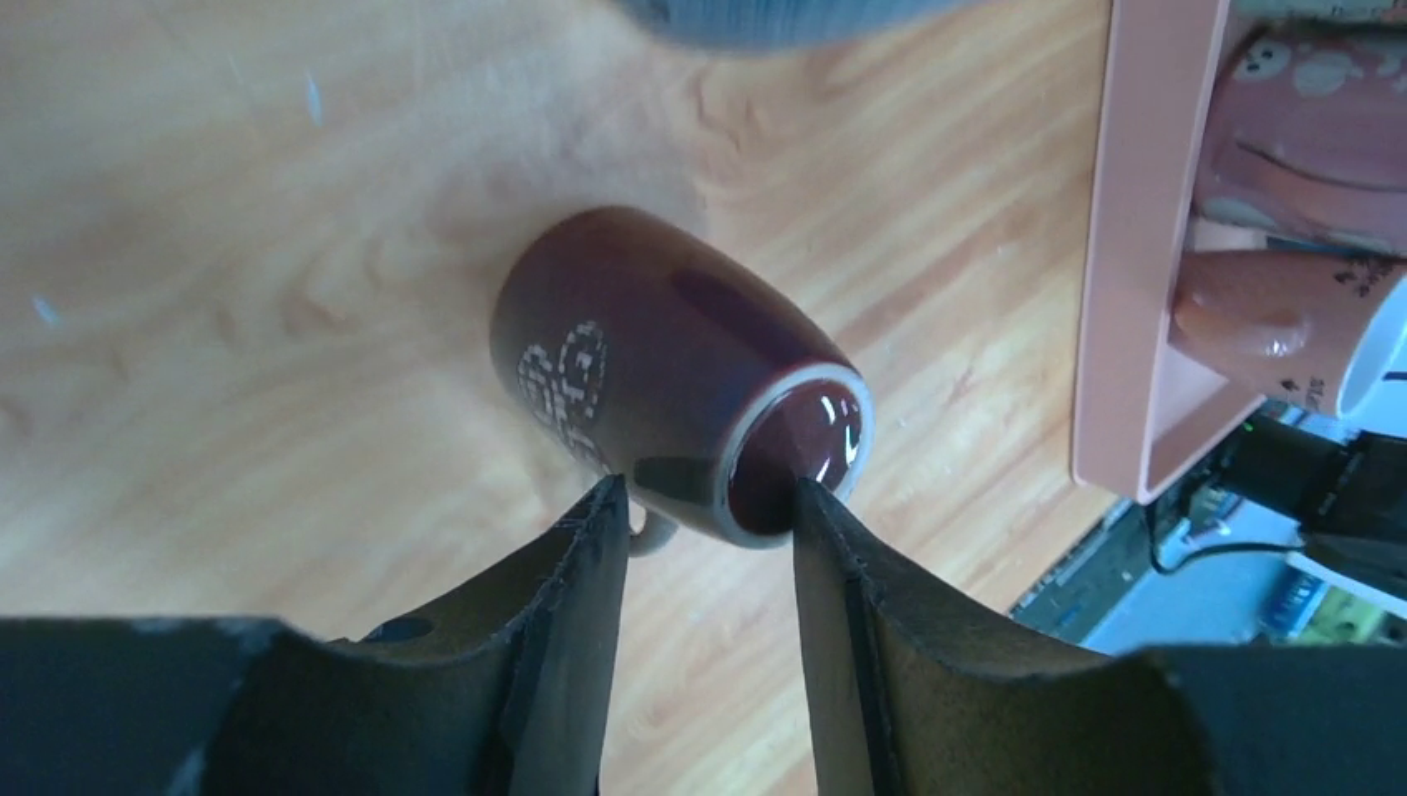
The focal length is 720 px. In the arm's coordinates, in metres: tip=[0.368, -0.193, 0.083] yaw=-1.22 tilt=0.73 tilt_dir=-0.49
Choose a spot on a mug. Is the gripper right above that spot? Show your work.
Mug: at (671, 368)
Where the gripper would land: (709, 488)
Offset right in the image ~ -0.004 m
Offset up in the image ~ 0.025 m
Image right, in the arm's axes = (cos(yaw), sin(yaw)) = (cos(-1.22), sin(-1.22)) = (0.344, -0.939)
Image up, in the arm's axes = (-sin(yaw), cos(yaw)) = (0.939, 0.344)
Move = offset right * image right + offset up * image up = -0.004 * (0.344, -0.939) + 0.025 * (0.939, 0.344) = (0.022, 0.012) m
New position = tip + move = (0.368, -0.193) + (0.022, 0.012) = (0.390, -0.181) m
Length of the move = sqrt(0.022**2 + 0.012**2) = 0.025 m
Lined up (within 0.02 m)? 0.025 >= 0.02, so no
